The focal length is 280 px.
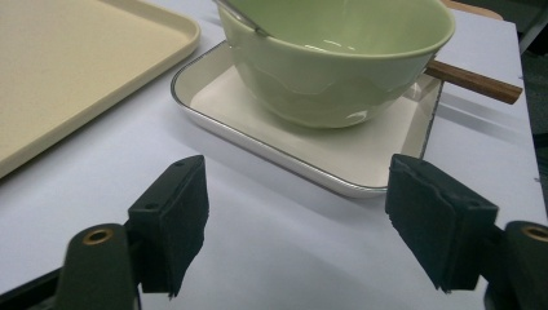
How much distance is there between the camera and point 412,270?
12.7 cm

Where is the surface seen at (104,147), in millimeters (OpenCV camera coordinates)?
(-96, -4, 159)

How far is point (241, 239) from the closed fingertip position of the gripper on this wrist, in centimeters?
4.4

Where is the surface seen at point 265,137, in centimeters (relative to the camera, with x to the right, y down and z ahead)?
(-0.5, -1.0, 17.0)

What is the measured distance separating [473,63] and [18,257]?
13.45 inches

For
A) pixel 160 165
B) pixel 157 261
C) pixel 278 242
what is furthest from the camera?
pixel 160 165

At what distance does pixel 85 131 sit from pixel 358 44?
7.34 inches

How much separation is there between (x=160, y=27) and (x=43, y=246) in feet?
0.633

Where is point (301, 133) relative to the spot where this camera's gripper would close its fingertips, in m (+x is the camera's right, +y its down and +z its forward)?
(0.009, -0.020, 0.062)

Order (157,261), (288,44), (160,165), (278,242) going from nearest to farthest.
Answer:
(157,261), (288,44), (278,242), (160,165)

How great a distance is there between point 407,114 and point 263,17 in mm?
118

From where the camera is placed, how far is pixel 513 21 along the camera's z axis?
1.307 m

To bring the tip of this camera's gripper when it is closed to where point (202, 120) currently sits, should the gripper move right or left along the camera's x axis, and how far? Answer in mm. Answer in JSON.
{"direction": "left", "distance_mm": 49}

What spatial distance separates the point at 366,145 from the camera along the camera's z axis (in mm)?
171

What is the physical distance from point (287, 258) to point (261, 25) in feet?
0.477

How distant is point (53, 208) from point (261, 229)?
0.327 feet

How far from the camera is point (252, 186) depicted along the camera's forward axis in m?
0.149

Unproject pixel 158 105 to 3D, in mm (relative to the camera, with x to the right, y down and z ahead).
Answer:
(-76, -33, 184)

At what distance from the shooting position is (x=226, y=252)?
0.412 ft

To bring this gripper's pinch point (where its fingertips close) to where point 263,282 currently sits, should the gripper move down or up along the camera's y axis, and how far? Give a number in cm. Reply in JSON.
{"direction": "down", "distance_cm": 4.7}

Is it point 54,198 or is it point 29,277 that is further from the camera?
point 54,198

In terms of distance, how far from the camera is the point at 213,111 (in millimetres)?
182

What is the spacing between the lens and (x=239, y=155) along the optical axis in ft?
0.532

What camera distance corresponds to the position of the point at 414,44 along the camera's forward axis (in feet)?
0.543

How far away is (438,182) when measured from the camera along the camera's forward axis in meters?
0.074

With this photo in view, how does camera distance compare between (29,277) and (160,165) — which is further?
(160,165)

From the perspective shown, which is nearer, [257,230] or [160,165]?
[257,230]
